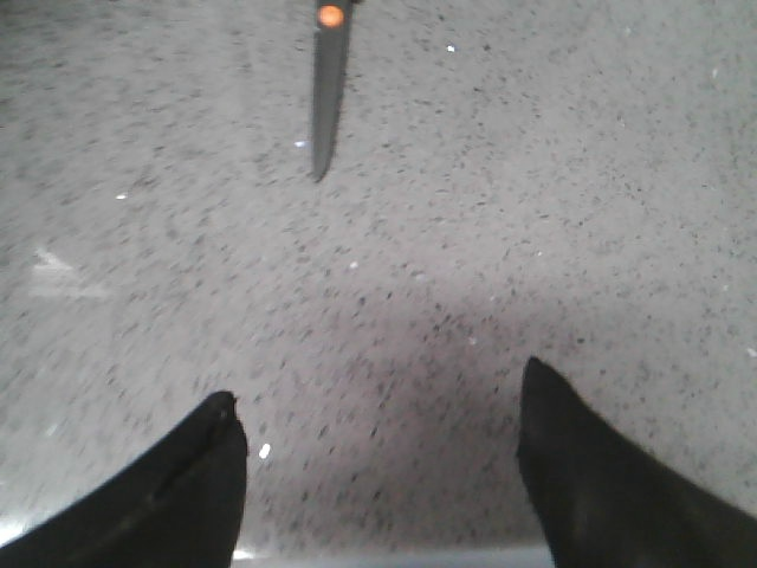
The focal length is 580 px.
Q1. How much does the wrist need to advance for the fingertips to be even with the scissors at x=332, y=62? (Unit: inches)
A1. 7.4 in

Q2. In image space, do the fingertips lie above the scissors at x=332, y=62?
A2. no

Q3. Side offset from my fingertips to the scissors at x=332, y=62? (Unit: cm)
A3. 2.4 cm to the left

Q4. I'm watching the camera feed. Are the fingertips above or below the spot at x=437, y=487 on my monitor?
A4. above

